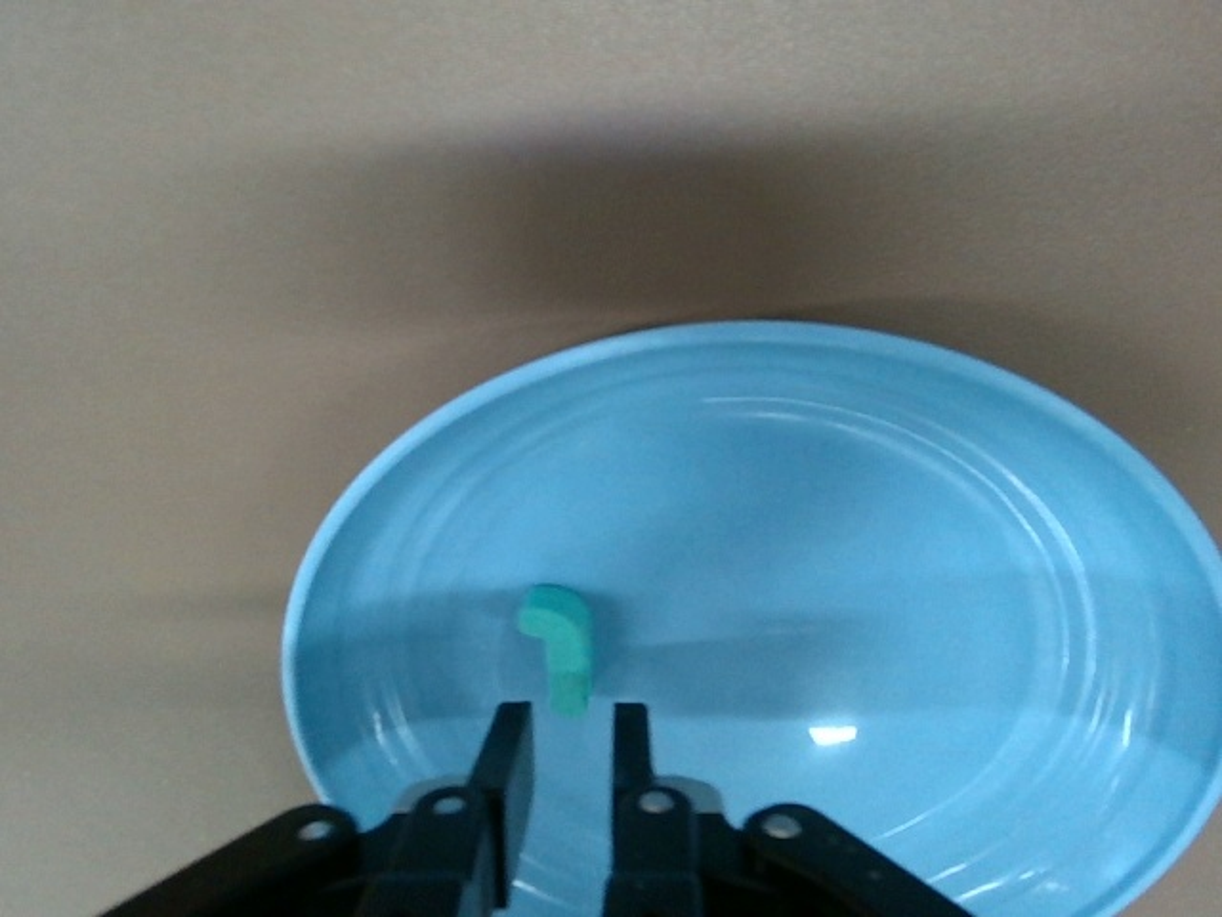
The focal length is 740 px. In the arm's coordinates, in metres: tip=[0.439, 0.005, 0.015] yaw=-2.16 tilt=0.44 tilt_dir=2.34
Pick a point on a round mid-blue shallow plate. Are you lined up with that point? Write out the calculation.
Round mid-blue shallow plate: at (902, 600)
Spot straight below the gripper: (577, 708)
Error right in the image ≈ 0.071 m
Error up in the image ≈ 0.029 m
Image right, in the arm's axes = (cos(yaw), sin(yaw)) = (cos(-2.16), sin(-2.16)) = (-0.556, -0.831)
Image up, in the arm's axes = (-sin(yaw), cos(yaw)) = (0.831, -0.556)
Move = error right × image right + error up × image up = 0.071 × (-0.556, -0.831) + 0.029 × (0.831, -0.556) = (-0.015, -0.075) m
Target = tip + move = (0.439, 0.005) + (-0.015, -0.075) = (0.424, -0.070) m
Length of the move = √((-0.015)² + (-0.075)²) = 0.076 m
Lined up (within 0.02 m)? 0.076 ≥ 0.02, so no
